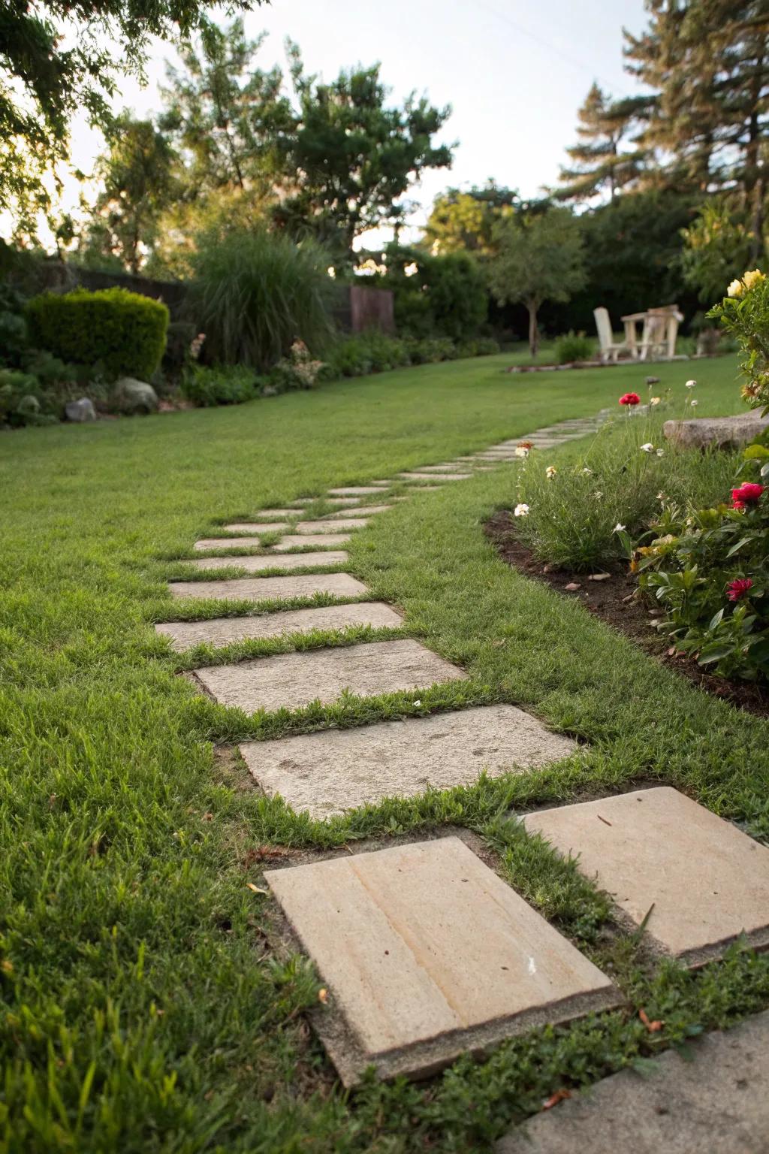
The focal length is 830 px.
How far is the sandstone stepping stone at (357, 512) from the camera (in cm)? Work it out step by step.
Edge pixels: (329, 516), (390, 509)
Real span ≈ 31.7 cm
Span in pixels = sqrt((390 - 329)^2 + (516 - 509)^2) = 61 px
Distance from the camera = focal length * real span / span in pixels = 830 * 31.7 / 61 = 431.3 cm
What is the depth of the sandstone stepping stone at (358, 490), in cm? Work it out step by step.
Edge pixels: (327, 495), (389, 486)
Real span ≈ 36.6 cm
Span in pixels = sqrt((389 - 327)^2 + (495 - 486)^2) = 63 px
Distance from the camera = focal length * real span / span in pixels = 830 * 36.6 / 63 = 482.2 cm
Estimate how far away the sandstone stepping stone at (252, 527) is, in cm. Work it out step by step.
Edge pixels: (223, 528), (286, 528)
Real span ≈ 29.9 cm
Span in pixels = 286 - 223 = 63 px
Distance from the camera = focal length * real span / span in pixels = 830 * 29.9 / 63 = 393.9 cm
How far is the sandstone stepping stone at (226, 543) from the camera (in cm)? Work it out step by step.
Edge pixels: (193, 545), (259, 542)
Real span ≈ 28.7 cm
Span in pixels = sqrt((259 - 193)^2 + (545 - 542)^2) = 66 px
Distance from the camera = focal length * real span / span in pixels = 830 * 28.7 / 66 = 360.9 cm
